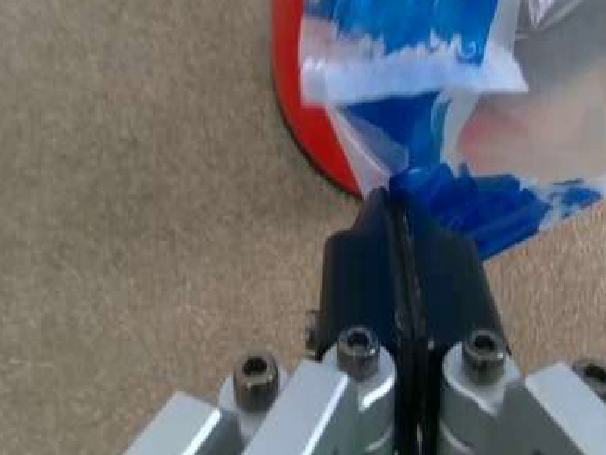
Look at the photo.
Q: The spot at <106, 285> or the spot at <322, 435>, farther from camera?
A: The spot at <106, 285>.
Q: From where this photo was taken, how far away is the spot at <553, 329>?
A: Approximately 0.389 m.
Q: What's the camera's distance to the spot at <135, 133>?
A: Approximately 0.380 m.
Q: Check which of the spot at <413, 143> and the spot at <46, 155> is farther from the camera.
A: The spot at <46, 155>.
Q: Guess how far the spot at <450, 383> is from the lens.
A: Approximately 0.086 m.
Q: Can you measure the spot at <553, 329> to the spot at <46, 155>?
A: Approximately 0.393 m.
Q: I'm wondering how far the spot at <413, 143> is from the spot at <135, 133>.
A: Approximately 0.288 m.
